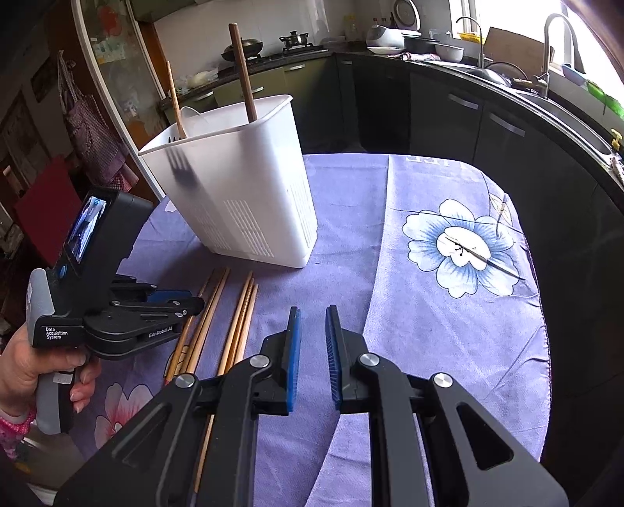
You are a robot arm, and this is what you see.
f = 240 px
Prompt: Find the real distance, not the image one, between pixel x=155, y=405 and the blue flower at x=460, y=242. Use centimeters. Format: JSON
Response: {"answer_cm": 29.2}

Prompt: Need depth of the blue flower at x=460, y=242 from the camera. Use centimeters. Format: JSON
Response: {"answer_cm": 23.5}

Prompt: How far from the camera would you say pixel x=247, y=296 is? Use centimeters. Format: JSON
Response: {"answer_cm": 24.3}

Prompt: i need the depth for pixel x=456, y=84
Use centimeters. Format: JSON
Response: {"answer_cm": 51.2}

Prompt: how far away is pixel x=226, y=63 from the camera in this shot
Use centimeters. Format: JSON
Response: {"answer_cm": 147.1}

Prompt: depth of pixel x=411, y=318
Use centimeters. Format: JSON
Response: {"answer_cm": 19.8}

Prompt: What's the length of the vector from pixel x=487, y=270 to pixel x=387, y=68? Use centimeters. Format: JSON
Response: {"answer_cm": 111.5}

